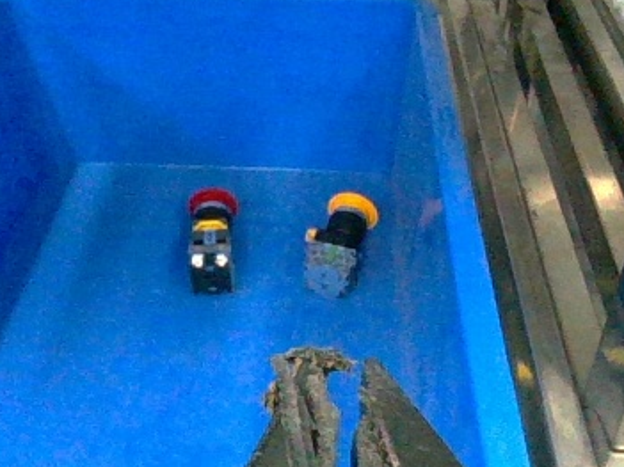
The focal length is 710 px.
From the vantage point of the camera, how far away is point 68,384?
0.481 meters

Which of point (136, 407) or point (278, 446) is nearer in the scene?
point (278, 446)

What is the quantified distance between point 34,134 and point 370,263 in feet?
1.027

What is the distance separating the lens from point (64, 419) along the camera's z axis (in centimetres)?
45.8

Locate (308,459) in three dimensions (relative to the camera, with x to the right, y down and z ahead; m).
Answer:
(0.000, 0.024, 0.077)

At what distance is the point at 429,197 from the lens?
17.58 inches

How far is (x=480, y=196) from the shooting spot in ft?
1.958

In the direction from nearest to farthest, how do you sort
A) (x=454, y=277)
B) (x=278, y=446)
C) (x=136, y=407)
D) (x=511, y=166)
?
(x=278, y=446) < (x=454, y=277) < (x=136, y=407) < (x=511, y=166)

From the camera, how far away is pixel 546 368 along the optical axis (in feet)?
1.482

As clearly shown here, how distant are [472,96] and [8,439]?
536mm

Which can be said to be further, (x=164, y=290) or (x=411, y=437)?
(x=164, y=290)

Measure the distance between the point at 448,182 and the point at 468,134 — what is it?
0.905 feet

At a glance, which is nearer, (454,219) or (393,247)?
(454,219)

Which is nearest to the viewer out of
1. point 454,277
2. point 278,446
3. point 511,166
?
point 278,446

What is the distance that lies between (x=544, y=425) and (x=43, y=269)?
0.393m

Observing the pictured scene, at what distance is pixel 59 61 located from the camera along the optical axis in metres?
0.615

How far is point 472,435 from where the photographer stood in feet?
0.941

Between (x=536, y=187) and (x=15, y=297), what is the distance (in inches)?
17.41

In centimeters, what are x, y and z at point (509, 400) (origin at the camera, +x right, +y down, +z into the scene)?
(7.7, 6.5, 28.1)

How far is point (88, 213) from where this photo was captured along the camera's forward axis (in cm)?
62.3

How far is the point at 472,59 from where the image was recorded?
821mm

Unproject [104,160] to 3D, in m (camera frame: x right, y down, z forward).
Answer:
(-0.200, -0.070, 0.672)

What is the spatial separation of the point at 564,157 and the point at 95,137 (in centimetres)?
44.4
